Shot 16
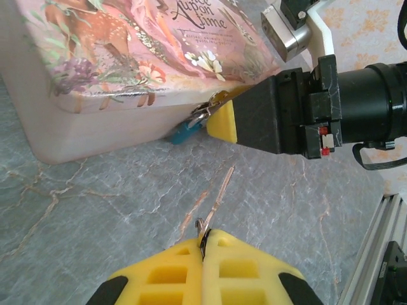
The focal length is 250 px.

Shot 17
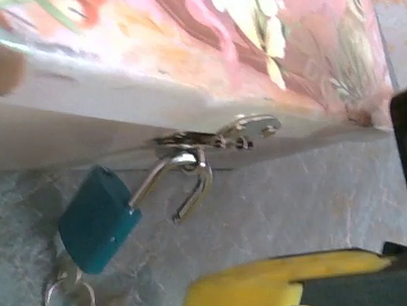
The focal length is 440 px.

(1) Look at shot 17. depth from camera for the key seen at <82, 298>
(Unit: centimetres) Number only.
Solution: 15
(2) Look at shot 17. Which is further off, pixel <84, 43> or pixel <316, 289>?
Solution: pixel <316, 289>
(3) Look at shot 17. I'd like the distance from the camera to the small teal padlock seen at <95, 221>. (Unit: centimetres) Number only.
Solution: 13
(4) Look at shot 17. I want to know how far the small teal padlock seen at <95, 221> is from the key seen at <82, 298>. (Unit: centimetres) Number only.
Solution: 4
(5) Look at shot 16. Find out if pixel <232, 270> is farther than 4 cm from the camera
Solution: Yes
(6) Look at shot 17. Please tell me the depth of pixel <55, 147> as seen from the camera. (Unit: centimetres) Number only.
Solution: 12
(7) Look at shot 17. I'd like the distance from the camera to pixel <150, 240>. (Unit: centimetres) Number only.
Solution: 18
